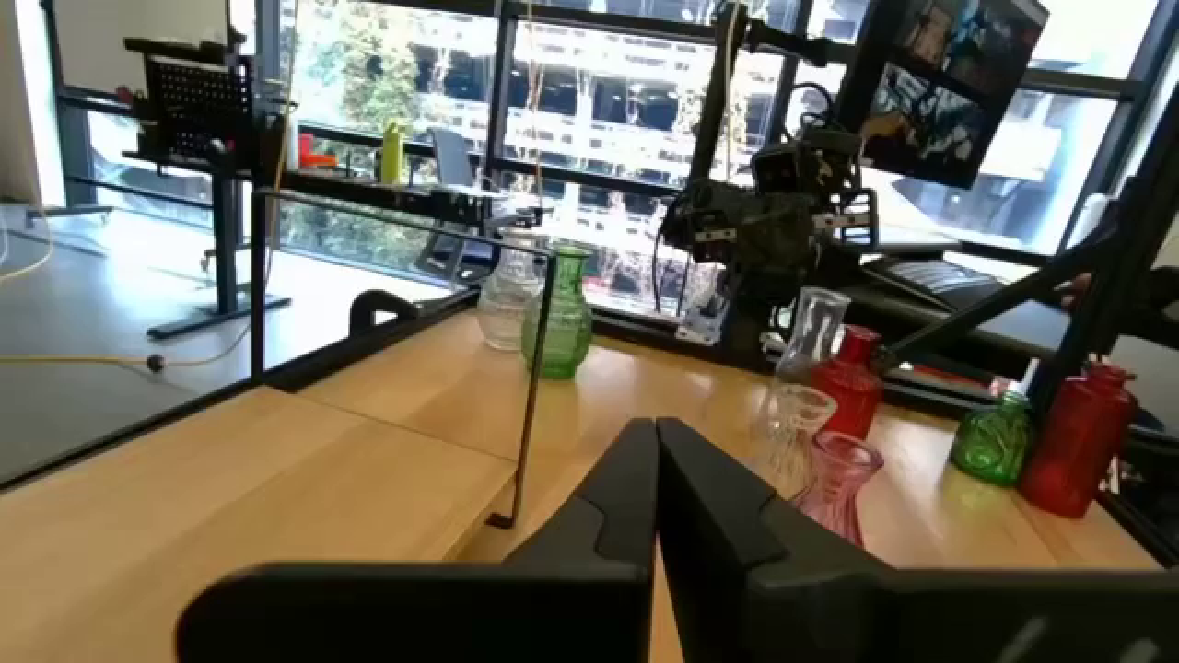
**Question:** Pulled directly away from the camera, would the red vase @ (844, 378) lead the way ahead of the pink vase @ (844, 459)?
**Answer:** Yes

**Question:** Suppose you stand behind the camera facing the same way. Which shoulder, right or left, is the green vase @ (992, 439) closer to?
**Answer:** Right

**Question:** First claim: the red vase @ (844, 378) is nearer the camera than the pink vase @ (844, 459). Second claim: the pink vase @ (844, 459) is nearer the camera than the red vase @ (844, 378). Which is true, the first claim or the second claim?
**Answer:** The second claim

**Question:** Pushing the pink vase @ (844, 459) from its left side in the image, would it travel toward the edge or the middle of the photo?
**Answer:** The edge

